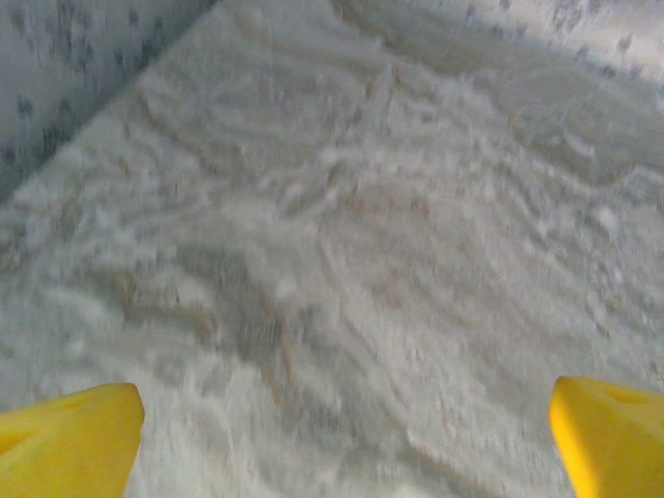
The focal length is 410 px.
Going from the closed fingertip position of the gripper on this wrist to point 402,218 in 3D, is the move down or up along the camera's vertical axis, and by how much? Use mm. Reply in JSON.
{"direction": "up", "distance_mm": 56}

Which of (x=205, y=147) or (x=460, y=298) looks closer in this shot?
(x=460, y=298)

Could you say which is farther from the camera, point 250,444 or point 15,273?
point 15,273

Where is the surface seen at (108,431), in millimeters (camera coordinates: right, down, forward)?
(-46, 37, 81)

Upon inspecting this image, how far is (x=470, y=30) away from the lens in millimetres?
383

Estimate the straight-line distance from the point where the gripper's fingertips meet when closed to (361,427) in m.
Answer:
0.134

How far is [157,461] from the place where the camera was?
196 millimetres

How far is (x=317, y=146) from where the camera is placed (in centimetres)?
29.7

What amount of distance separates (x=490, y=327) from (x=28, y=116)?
32.8cm

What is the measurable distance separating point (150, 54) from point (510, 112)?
313mm

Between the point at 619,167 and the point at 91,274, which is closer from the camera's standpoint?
the point at 91,274

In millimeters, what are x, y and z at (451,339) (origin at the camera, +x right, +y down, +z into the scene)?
(68, 53, 240)

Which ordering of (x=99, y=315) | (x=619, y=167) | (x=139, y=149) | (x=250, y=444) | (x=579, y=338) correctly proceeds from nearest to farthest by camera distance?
1. (x=250, y=444)
2. (x=99, y=315)
3. (x=579, y=338)
4. (x=139, y=149)
5. (x=619, y=167)

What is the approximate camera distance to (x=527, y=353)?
0.241 metres

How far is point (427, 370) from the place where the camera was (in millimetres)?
230

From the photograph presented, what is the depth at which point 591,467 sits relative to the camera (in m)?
0.079

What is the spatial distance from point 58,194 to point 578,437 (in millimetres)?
297

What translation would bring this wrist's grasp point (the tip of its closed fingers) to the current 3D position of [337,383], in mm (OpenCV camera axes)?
(-1, 38, 129)

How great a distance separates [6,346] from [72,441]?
19.2cm

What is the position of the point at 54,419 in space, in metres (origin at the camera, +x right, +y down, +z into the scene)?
(-0.051, 0.031, 0.073)

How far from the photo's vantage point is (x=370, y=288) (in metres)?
0.250

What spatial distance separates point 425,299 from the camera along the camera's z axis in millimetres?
251

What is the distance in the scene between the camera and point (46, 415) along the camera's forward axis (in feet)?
0.244

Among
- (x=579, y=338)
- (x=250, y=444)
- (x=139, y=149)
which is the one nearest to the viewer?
(x=250, y=444)

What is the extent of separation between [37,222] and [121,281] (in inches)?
2.73

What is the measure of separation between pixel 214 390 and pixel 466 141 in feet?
0.821

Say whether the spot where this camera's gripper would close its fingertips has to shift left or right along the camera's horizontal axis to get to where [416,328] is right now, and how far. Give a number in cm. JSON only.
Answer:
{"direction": "right", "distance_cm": 4.6}
